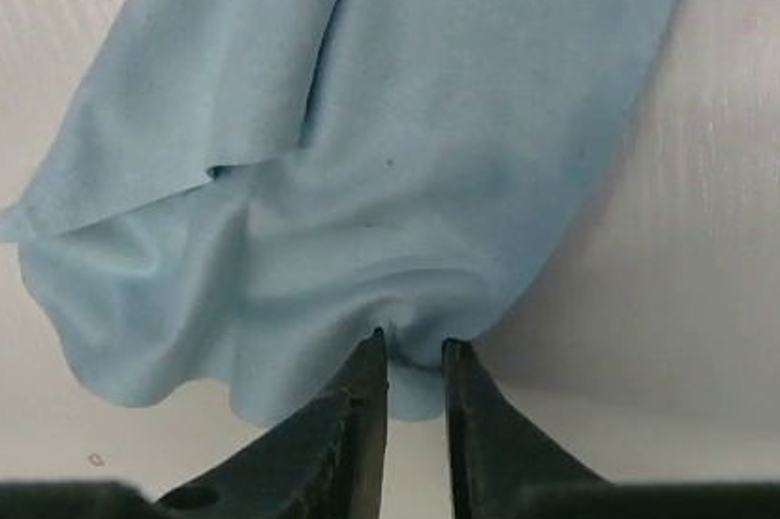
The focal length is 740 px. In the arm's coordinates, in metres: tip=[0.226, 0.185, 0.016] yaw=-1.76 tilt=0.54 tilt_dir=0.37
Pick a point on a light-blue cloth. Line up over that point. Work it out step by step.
Light-blue cloth: at (356, 98)
Spot straight below the gripper: (416, 359)
Offset right in the picture ≈ -0.010 m
Offset up in the picture ≈ 0.051 m
Picture right, in the arm's axes = (cos(yaw), sin(yaw)) = (cos(-1.76), sin(-1.76)) = (-0.188, -0.982)
Picture up, in the arm's axes = (-sin(yaw), cos(yaw)) = (0.982, -0.188)
Move = offset right × picture right + offset up × picture up = -0.010 × (-0.188, -0.982) + 0.051 × (0.982, -0.188) = (0.052, 0.000) m
Goal = tip + move = (0.226, 0.185) + (0.052, 0.000) = (0.278, 0.185) m
Distance to move = √(0.052² + 0.000²) = 0.052 m
Lined up to begin with (within 0.02 m)? 0.052 ≥ 0.02, so no
